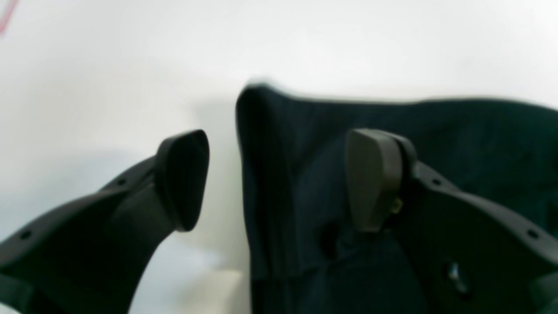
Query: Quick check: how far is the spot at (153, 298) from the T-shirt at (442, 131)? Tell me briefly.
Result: Straight line: 23.1 centimetres.
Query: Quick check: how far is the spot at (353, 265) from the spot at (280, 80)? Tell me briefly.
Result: About 15.3 centimetres.
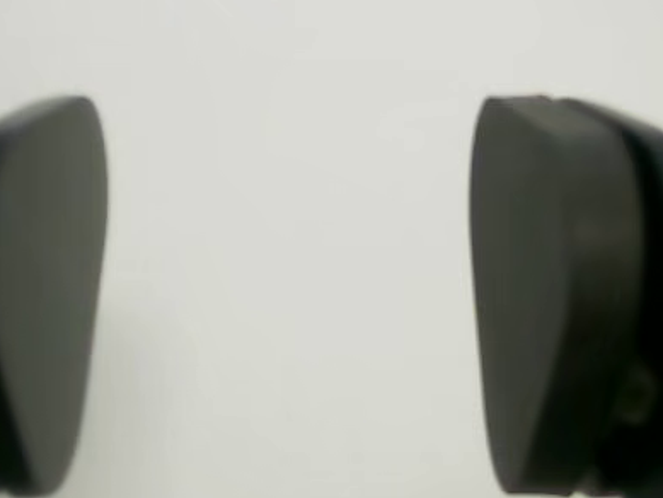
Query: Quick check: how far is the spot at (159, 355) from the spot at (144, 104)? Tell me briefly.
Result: Straight line: 6.1 centimetres.
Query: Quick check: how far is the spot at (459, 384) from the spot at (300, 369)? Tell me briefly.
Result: About 3.5 centimetres.
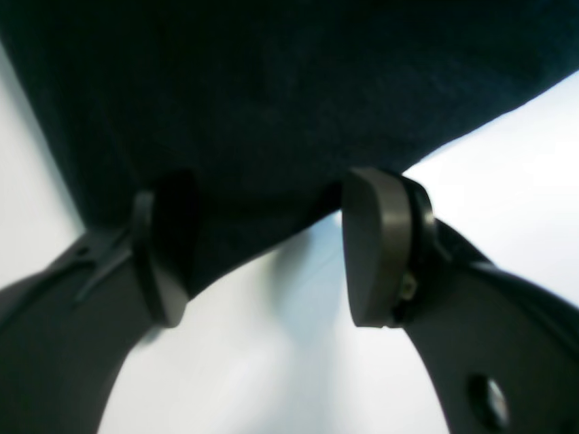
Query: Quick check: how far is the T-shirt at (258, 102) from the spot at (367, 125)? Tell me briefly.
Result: Straight line: 3.6 centimetres.
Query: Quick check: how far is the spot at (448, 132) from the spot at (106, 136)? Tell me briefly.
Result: About 10.9 centimetres.
